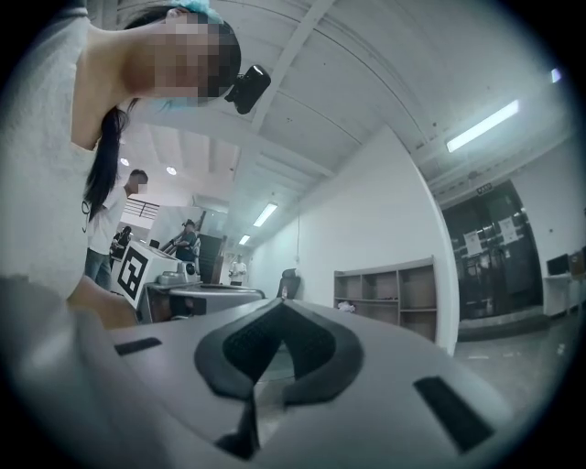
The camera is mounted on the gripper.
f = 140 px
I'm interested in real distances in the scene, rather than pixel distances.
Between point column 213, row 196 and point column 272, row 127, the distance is two hundred forty-nine centimetres.
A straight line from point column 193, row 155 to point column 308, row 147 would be two hundred fifteen centimetres long.
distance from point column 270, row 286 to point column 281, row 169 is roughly two hundred fifty-three centimetres
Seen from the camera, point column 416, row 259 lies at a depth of eighty-one centimetres.
